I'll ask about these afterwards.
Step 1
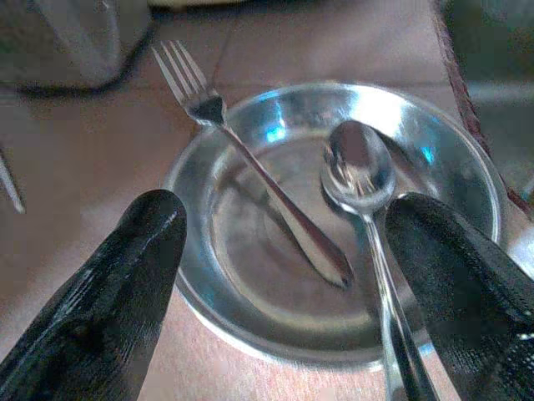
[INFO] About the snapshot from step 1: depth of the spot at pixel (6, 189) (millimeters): 238
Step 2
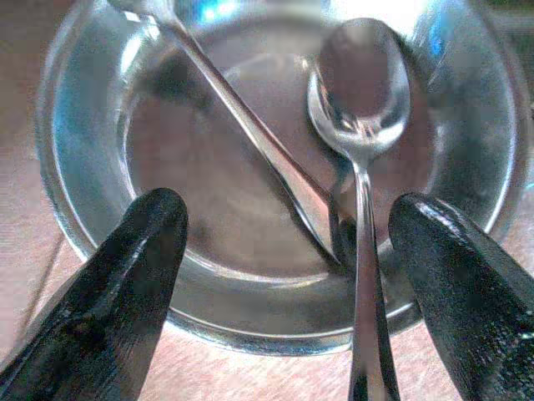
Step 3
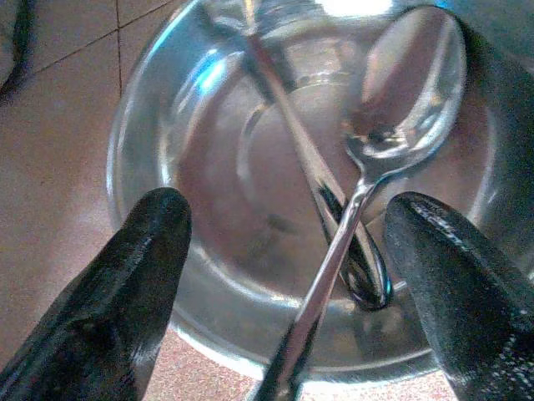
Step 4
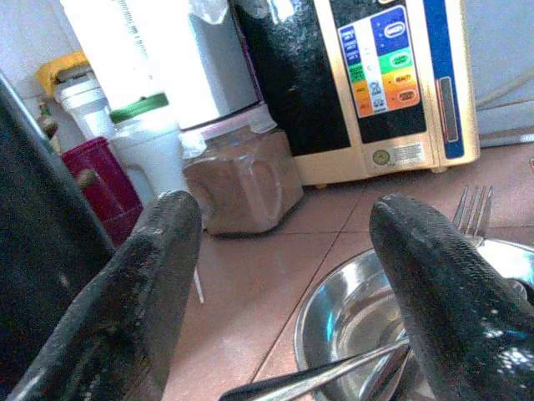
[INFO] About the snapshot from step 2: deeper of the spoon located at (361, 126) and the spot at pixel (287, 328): spoon located at (361, 126)
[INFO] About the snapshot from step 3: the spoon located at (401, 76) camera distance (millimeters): 128
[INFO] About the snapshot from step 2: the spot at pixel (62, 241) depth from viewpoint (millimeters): 146
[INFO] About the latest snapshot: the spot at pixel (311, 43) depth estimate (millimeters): 382
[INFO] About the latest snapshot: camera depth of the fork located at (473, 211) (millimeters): 228
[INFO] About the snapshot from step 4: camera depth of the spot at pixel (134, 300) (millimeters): 61
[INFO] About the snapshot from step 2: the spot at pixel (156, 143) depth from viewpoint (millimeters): 147
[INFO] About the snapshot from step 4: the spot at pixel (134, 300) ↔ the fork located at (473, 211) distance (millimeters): 234
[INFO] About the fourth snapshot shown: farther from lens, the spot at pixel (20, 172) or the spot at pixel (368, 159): spot at pixel (368, 159)
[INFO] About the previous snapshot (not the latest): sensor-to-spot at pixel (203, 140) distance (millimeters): 158
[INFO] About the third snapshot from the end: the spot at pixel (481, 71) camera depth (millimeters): 136
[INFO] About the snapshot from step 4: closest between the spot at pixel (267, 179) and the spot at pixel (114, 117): spot at pixel (267, 179)
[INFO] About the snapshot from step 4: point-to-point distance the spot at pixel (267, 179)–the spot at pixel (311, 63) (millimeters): 146
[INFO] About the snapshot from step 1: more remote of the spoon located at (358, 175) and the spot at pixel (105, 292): spoon located at (358, 175)
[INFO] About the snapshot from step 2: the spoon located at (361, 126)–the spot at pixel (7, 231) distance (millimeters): 164
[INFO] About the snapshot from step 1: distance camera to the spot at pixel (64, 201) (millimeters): 226
